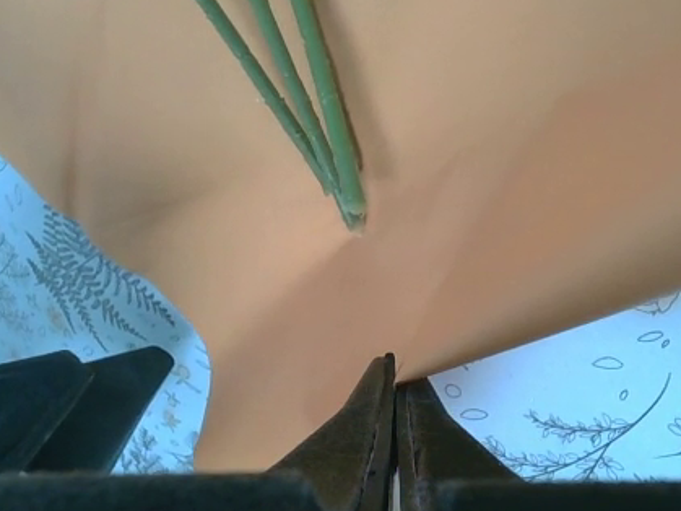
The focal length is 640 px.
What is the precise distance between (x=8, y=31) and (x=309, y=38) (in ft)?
0.584

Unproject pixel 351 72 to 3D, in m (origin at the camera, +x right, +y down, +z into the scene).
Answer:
(0.004, -0.057, 0.204)

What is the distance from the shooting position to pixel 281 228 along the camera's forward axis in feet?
0.809

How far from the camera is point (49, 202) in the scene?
0.342 metres

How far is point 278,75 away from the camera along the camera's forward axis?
22.1 cm

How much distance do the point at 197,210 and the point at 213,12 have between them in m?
0.082

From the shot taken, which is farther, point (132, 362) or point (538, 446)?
point (132, 362)

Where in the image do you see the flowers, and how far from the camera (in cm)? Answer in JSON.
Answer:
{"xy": [320, 69], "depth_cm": 20.3}

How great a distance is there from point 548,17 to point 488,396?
12.2 centimetres

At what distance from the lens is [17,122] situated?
0.332 meters

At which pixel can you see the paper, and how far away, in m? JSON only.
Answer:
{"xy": [563, 103], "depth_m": 0.166}

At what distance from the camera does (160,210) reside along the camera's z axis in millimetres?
290

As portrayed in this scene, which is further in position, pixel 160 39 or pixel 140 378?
pixel 140 378

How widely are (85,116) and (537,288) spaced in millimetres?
215

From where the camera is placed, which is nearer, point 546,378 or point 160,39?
point 546,378

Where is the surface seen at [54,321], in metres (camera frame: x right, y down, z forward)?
(-0.167, 0.039, 0.389)

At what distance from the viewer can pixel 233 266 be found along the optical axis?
0.271 m

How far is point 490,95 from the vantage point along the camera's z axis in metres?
0.178

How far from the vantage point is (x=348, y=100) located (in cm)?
20.8
